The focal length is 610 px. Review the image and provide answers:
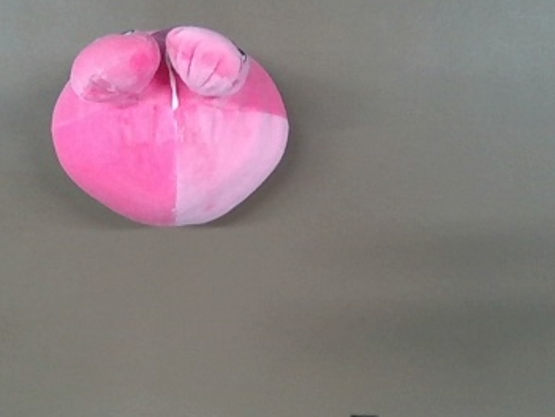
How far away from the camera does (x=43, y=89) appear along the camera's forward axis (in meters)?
0.538

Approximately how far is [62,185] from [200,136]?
20.1cm

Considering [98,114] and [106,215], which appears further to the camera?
[106,215]

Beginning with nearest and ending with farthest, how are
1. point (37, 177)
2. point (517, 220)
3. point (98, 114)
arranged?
point (98, 114) → point (37, 177) → point (517, 220)

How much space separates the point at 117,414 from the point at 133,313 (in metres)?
0.109

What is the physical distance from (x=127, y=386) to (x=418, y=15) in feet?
1.467

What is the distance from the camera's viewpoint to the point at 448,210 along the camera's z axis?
0.597 meters

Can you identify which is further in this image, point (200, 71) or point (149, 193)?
point (149, 193)

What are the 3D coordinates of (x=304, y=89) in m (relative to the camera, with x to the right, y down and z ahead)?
(0.023, -0.109, 0.563)

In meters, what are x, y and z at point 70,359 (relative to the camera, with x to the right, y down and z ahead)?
(-0.205, 0.149, 0.587)

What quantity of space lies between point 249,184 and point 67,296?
0.228 meters

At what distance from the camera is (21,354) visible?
58.1cm

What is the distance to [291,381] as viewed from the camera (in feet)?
2.012

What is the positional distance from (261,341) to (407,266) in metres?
0.159

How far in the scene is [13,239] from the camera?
0.560 m

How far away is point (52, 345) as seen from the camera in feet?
1.912

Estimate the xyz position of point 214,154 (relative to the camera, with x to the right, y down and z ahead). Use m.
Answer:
(-0.046, -0.039, 0.434)

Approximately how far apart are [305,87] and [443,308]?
0.254 metres

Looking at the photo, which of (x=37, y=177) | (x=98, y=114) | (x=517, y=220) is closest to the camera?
(x=98, y=114)

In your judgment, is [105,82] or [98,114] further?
[98,114]

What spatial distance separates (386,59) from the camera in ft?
1.856

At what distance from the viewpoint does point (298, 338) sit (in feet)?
1.988

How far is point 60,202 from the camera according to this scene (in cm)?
55.9
